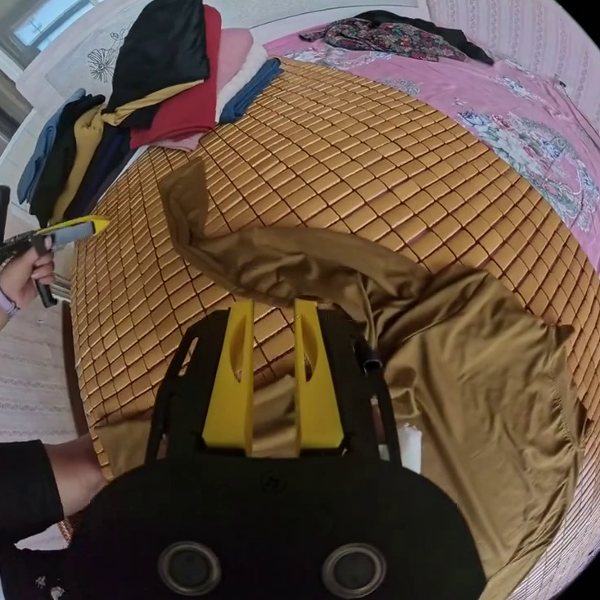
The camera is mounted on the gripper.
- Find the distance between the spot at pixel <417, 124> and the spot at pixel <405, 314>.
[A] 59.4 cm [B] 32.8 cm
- [B]
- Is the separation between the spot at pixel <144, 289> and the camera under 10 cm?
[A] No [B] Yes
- [A]
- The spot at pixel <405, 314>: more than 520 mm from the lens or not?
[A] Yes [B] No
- [B]
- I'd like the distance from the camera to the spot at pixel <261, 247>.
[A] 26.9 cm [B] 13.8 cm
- [A]
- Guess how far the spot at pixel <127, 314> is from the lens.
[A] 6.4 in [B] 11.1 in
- [B]
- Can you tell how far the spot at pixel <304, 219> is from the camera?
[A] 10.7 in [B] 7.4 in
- [A]
